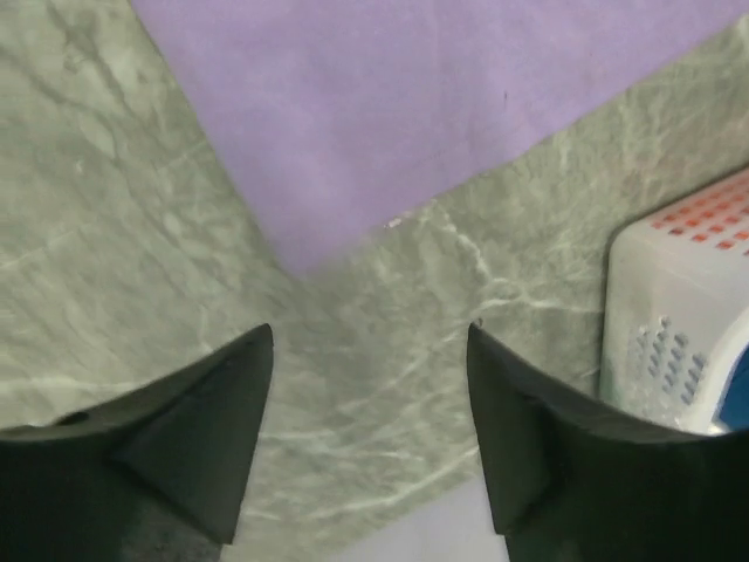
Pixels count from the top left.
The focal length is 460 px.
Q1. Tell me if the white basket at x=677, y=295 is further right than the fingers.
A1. Yes.

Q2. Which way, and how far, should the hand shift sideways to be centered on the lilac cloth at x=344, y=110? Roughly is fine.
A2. 1cm left.

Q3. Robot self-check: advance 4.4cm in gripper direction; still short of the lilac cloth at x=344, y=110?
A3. Yes.

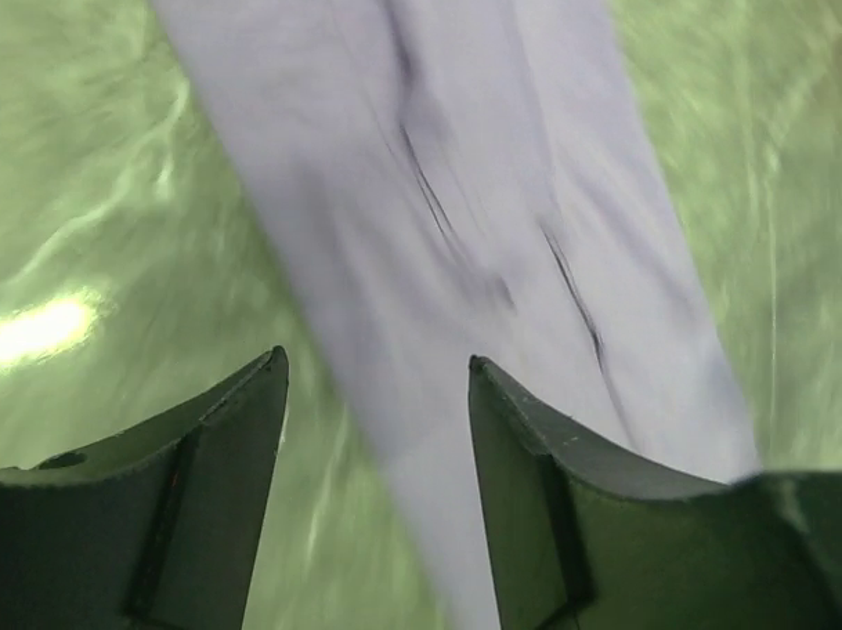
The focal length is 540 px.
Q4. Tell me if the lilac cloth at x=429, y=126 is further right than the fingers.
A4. Yes.

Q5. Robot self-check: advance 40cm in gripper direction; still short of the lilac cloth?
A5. No.

